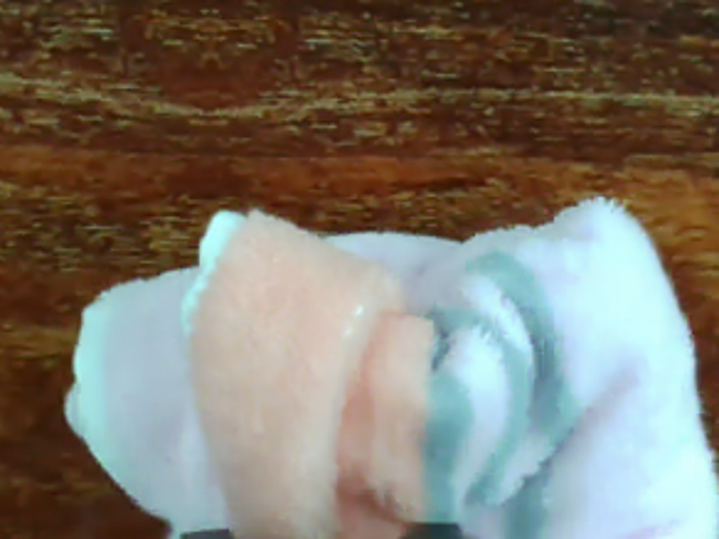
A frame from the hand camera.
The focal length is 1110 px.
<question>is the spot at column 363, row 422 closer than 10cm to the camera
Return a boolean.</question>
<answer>False</answer>
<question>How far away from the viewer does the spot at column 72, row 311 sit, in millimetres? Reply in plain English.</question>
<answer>The range from the camera to the spot at column 72, row 311 is 286mm.</answer>
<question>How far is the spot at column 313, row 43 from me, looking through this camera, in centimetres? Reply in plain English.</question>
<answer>From the lens, the spot at column 313, row 43 is about 29.7cm away.</answer>
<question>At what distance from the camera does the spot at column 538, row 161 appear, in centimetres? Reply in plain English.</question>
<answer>The depth of the spot at column 538, row 161 is 30.4cm.</answer>
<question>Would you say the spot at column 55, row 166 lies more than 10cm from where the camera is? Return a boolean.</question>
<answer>True</answer>
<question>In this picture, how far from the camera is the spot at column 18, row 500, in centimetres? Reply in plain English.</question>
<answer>The depth of the spot at column 18, row 500 is 28.2cm.</answer>
